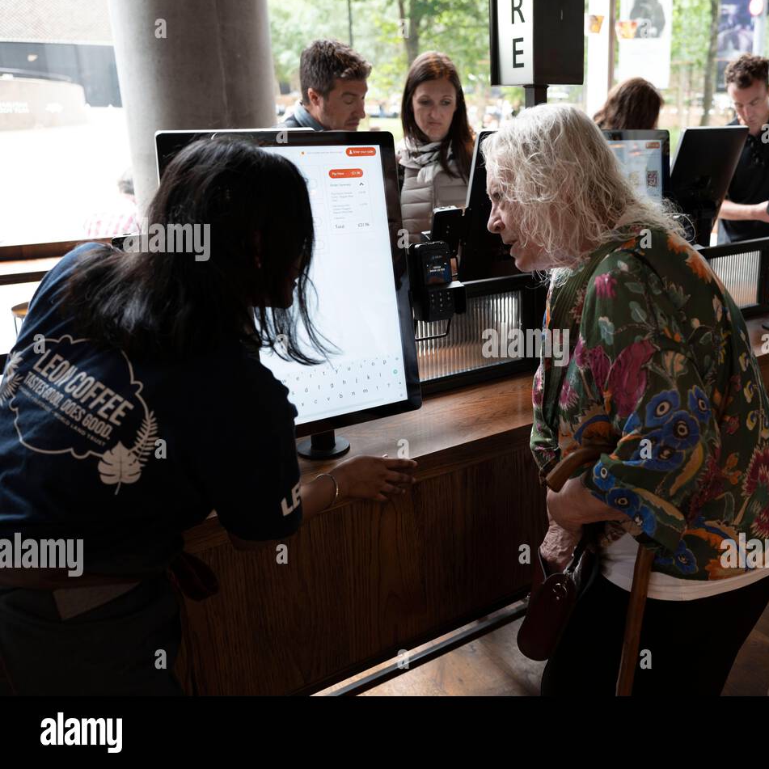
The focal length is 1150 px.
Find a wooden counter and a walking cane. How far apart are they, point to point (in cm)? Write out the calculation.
Wooden counter: pixel (413, 539), depth ≈ 217.6 cm
Walking cane: pixel (636, 578), depth ≈ 178.1 cm
Gap across the image ≈ 38.2 cm
Depth gap = 217.6 - 178.1 = 39.5 cm
Total distance = sqrt(gap across the image^2 + depth gap^2) = sqrt(38.2^2 + 39.5^2) = 54.9 cm
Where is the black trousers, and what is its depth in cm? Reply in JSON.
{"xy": [665, 635], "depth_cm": 183.6}
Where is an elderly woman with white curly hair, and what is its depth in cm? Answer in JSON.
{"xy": [642, 411], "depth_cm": 167.4}
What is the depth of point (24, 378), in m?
1.575
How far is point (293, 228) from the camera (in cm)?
159.0
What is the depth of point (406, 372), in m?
2.096
